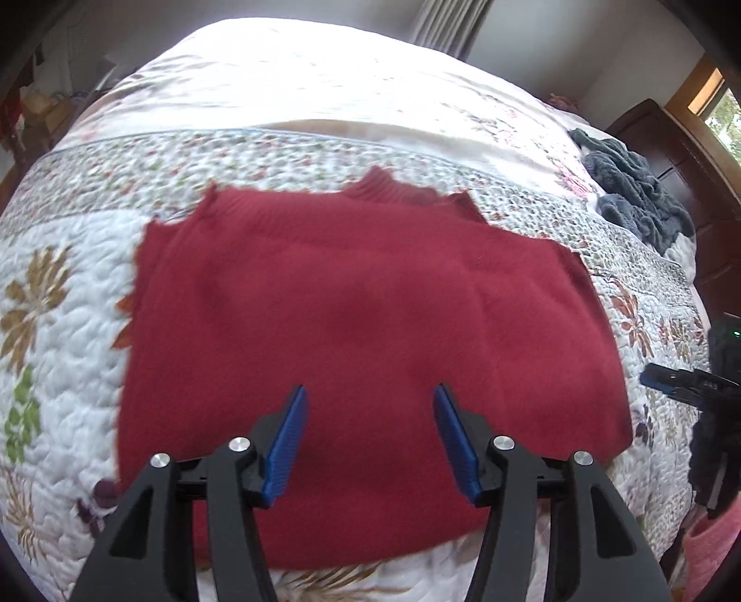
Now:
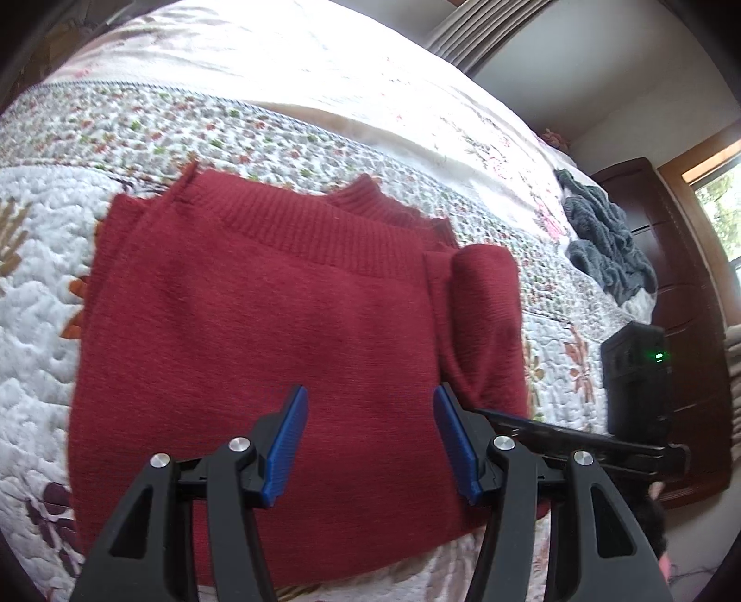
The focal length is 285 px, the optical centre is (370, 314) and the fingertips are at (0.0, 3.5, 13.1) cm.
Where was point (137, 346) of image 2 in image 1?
[179, 344]
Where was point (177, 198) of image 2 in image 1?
[202, 216]
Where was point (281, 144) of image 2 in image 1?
[292, 156]
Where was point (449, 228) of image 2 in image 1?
[469, 201]
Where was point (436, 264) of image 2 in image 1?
[462, 234]
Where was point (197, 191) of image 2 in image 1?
[220, 207]
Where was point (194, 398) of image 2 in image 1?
[235, 382]
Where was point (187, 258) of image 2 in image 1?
[218, 262]
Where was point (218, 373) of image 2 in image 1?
[256, 356]
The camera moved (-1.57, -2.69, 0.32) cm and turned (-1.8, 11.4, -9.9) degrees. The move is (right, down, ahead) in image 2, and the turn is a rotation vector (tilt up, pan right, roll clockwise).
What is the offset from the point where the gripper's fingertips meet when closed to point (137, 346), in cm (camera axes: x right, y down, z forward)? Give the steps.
Match in image 1: (179, 344)
Lens distortion: too large to triangulate
Estimated depth ≈ 11.7 cm
Right of the camera ≈ -12.8 cm
Down from the camera ≈ 1.7 cm
Offset = (right, down, depth) − fingertips = (-12.8, 1.7, 11.7) − (0.0, 3.5, 13.1) = (-12.8, -1.8, -1.4) cm
Would closing now pinch that exact spot? no
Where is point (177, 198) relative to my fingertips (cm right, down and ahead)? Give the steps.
Match in image 1: (202, 216)
Lens distortion: large, but it has little effect on this depth
With the camera's turn undone = (202, 216) rotated by (1.8, -11.4, 9.9) degrees = (136, 153)
Disparity in y = 153 − 198 = -45 px
Pixels from centre = 153 − 314 = -161 px
Depth = (focal length × move down − pixels from centre × move ahead) / disparity = (285 × (-2.69) − (-161) × 0.32) / (-45) = (-766.65 − (-51.52)) / (-45) = -715.13 / (-45) = 15.9 cm
Right of the camera ≈ -14.1 cm
Down from the camera ≈ -8.5 cm
Offset = (right, down, depth) − fingertips = (-14.1, -8.5, 15.9) − (0.0, 3.5, 13.1) = (-14.1, -12.0, 2.8) cm
Would closing now pinch that exact spot? no
